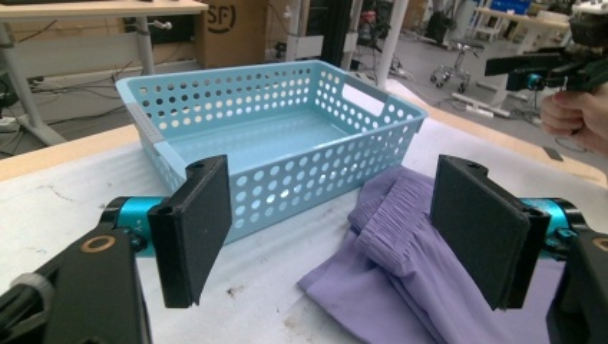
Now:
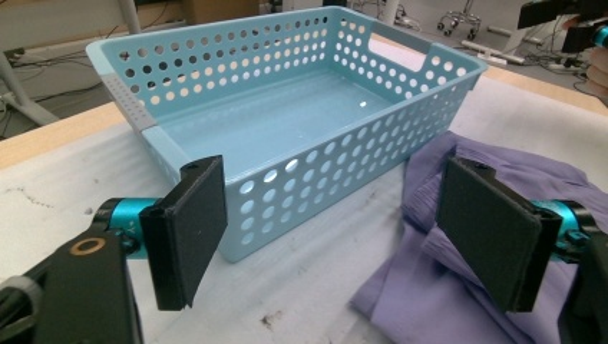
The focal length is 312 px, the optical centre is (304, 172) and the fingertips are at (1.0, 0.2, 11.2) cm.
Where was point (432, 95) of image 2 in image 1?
[385, 131]
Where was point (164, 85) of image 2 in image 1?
[171, 114]
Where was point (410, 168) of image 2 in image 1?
[364, 192]
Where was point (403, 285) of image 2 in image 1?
[340, 274]
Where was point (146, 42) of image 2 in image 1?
[162, 80]
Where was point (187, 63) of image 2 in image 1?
[191, 99]
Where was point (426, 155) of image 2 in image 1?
[378, 182]
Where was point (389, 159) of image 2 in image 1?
[345, 183]
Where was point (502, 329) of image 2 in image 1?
[411, 310]
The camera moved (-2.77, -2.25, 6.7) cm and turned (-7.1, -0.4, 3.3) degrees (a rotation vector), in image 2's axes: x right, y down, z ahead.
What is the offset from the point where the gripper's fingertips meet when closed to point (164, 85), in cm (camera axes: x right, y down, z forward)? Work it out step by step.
In image 1: (171, 114)
Lens distortion: small
Without the rotation = (171, 114) rotated by (7.1, 0.4, -3.3) degrees = (165, 81)
Parallax in y = 81 - 85 = -4 px, too small to triangulate
Estimated depth ≈ 30.2 cm
Right of the camera = (x - centre x) * depth / focal length = (164 - 304) * 30.2 / 312 = -13.6 cm
Down from the camera = (y - centre y) * depth / focal length = (85 - 172) * 30.2 / 312 = -8.4 cm
From the fingertips = (right, down, depth) - fingertips = (-13.6, -8.4, 30.2) - (1.0, 0.2, 11.2) = (-14.6, -8.6, 19.0) cm
Between the fingers? no
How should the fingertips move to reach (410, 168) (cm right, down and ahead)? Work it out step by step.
In image 1: (364, 192)
Lens distortion: small
Without the rotation = (364, 192) rotated by (7.1, 0.4, -3.3) degrees = (366, 150)
Parallax in x = 366 - 410 = -44 px
Pixels from centre = 366 - 304 = 62 px
Depth = (focal length * move right - pixels from centre * move ahead) / parallax = (312 * (-2.77) - 62 * 6.7) / (-44) = (-864.24 - 415.4) / (-44) = -1279.64 / (-44) = 29.1 cm
Right of the camera = (x - centre x) * depth / focal length = (410 - 304) * 29.1 / 312 = 9.9 cm
Down from the camera = (y - centre y) * depth / focal length = (168 - 172) * 29.1 / 312 = -0.4 cm
From the fingertips = (right, down, depth) - fingertips = (9.9, -0.4, 29.1) - (1.0, 0.2, 11.2) = (8.9, -0.6, 17.9) cm
Between the fingers? no
